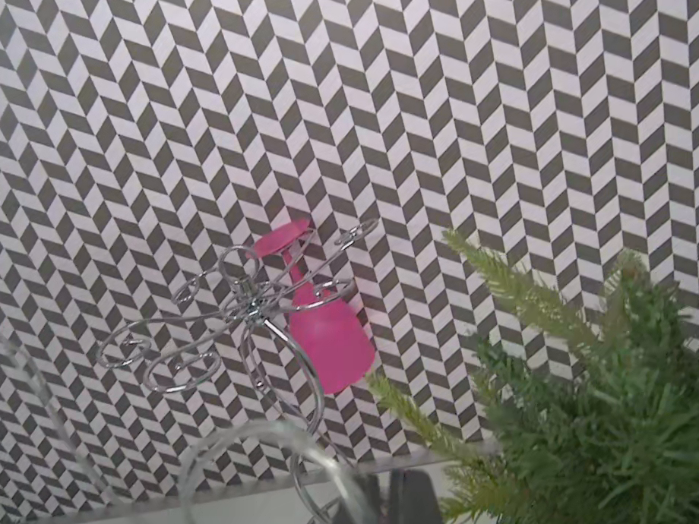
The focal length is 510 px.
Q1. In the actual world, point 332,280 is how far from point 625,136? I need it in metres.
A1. 0.316 m

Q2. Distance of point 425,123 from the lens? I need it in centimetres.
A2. 48.3 cm

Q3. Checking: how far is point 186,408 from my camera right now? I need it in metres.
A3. 0.674 m

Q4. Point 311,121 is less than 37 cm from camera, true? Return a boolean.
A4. false

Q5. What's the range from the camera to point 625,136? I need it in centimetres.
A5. 47.7 cm

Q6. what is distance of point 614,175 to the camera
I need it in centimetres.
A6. 49.4 cm

